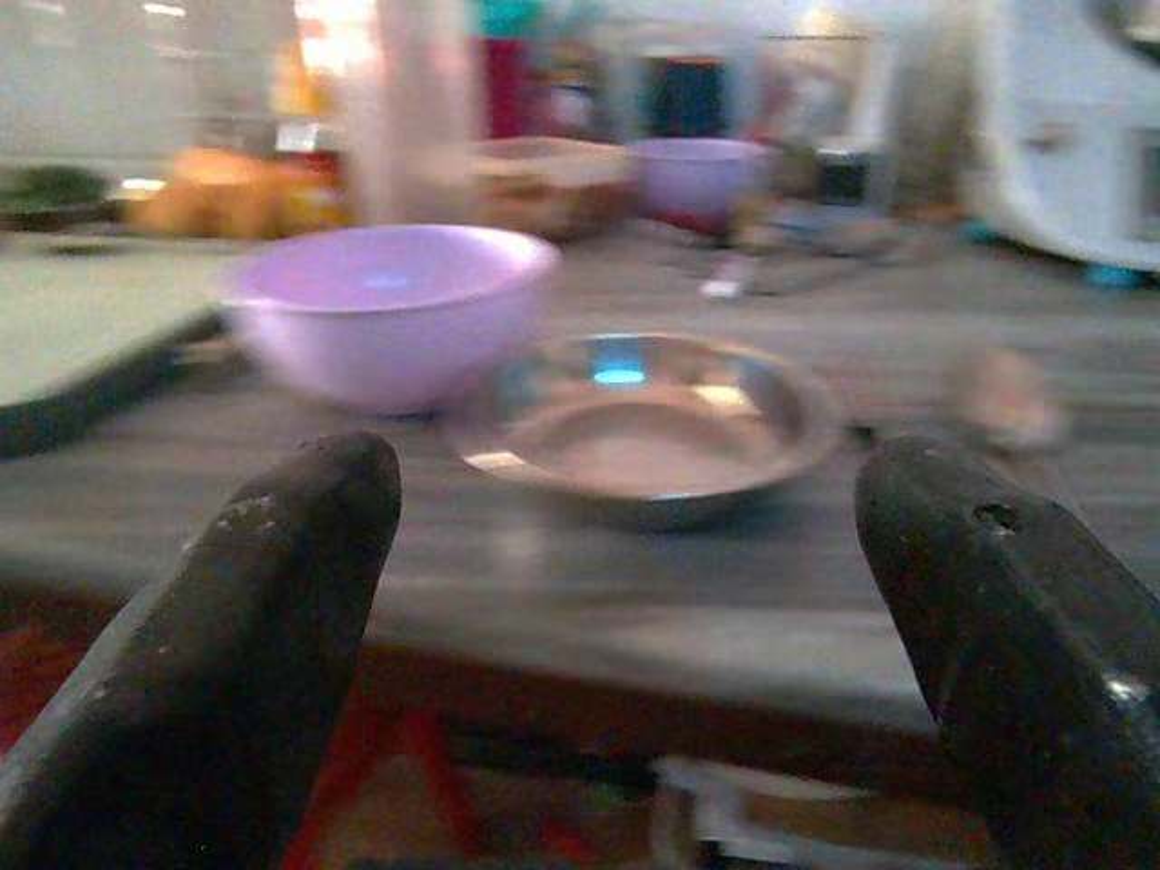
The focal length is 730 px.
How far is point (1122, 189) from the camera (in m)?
0.499
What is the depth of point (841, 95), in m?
0.712
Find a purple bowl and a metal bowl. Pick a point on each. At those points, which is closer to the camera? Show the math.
Purple bowl: pixel (372, 318), depth ≈ 28.4 cm
Metal bowl: pixel (655, 430), depth ≈ 31.8 cm
Comparison: 28.4 < 31.8
Answer: purple bowl
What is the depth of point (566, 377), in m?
0.331
